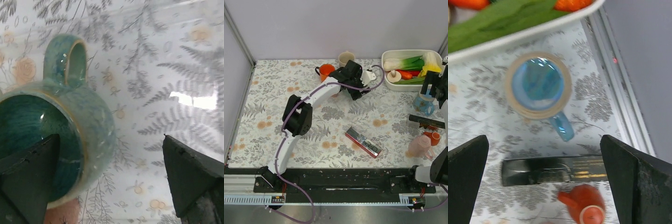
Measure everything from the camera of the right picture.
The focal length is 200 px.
Prompt: If the end effector travels 4 cm straight along where it's pointed, does it stop short of the blue mug at (537, 86)? Return a boolean.
Response: true

Prompt: Where does the blue mug at (537, 86) sit laterally compared with the fingertips (centimeters)?
Response: left by 0.8

